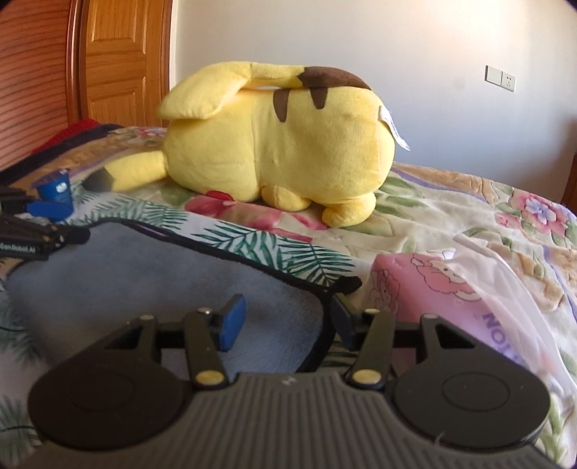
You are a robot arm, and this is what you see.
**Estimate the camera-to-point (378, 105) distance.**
318 millimeters

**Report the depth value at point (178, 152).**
372 millimeters

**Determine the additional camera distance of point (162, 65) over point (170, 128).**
934 millimeters

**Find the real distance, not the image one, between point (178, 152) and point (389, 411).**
416 millimeters

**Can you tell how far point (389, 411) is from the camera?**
44 millimeters

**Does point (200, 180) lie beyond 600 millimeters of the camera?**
no

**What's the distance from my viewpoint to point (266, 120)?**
354 millimeters

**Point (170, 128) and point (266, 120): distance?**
159 millimeters

